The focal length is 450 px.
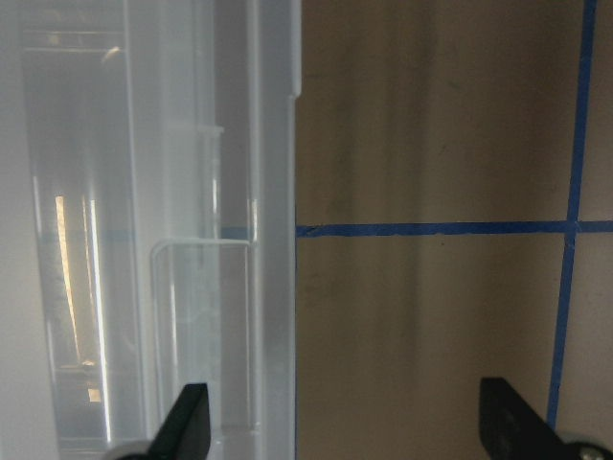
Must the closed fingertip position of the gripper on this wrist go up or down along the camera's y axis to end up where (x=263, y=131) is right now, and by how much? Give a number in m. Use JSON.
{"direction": "up", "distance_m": 0.096}

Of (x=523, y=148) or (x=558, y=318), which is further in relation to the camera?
(x=558, y=318)

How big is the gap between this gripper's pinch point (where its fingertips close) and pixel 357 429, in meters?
0.255

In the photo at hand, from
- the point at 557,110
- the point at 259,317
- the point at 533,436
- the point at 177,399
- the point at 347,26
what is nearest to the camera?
the point at 533,436

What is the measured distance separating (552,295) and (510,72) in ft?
0.621

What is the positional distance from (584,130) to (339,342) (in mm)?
263

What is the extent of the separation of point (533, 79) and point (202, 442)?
0.350 metres

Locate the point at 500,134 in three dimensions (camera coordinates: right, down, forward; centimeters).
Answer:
(15.3, -7.7, 35.3)

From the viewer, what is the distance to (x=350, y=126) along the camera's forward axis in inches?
13.53

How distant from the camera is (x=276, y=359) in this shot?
0.600ft

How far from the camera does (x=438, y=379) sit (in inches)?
15.15

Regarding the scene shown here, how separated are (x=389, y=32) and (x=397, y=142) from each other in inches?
3.23

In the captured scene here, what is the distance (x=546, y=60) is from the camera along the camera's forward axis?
34.6 centimetres

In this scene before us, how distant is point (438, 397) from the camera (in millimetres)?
388

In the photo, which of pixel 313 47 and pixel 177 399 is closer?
pixel 177 399

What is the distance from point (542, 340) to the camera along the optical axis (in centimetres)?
38.6

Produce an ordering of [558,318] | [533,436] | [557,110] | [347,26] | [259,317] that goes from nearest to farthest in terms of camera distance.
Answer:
[533,436], [259,317], [347,26], [557,110], [558,318]

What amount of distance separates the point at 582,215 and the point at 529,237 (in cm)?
4.9

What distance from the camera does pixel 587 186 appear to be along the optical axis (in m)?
0.366

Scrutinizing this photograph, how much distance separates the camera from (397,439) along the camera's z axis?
15.40 inches

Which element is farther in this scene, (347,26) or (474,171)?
(474,171)

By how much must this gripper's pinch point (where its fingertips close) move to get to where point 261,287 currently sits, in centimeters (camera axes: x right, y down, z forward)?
(-3.1, -3.5, 1.8)

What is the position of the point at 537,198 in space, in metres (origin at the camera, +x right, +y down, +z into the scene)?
(0.189, -0.027, 0.364)

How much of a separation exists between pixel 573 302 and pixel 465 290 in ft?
0.319

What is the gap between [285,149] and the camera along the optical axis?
172 millimetres

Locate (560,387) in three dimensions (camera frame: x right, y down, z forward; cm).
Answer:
(22.6, 13.9, 39.5)

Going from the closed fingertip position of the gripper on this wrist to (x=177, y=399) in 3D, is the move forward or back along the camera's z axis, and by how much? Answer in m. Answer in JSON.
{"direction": "back", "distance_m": 0.027}
